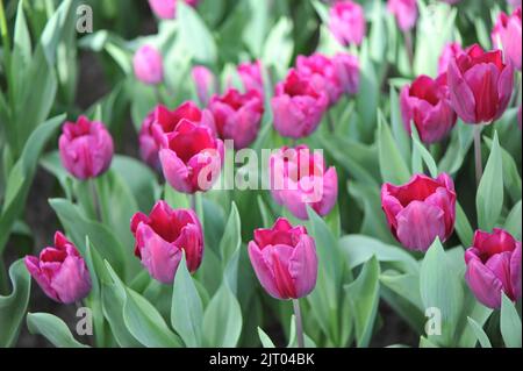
The camera is separated from pixel [74, 129] by 1.40 m.
The tulip stem @ [478, 154] has a depth from the camera of 1.33 m.
The estimated distance from the tulip stem @ [478, 154] to the magenta bloom @ [285, 259] is 0.23 m.
From the viewpoint of this photo, the magenta bloom @ [285, 259] is 1.20 m away.
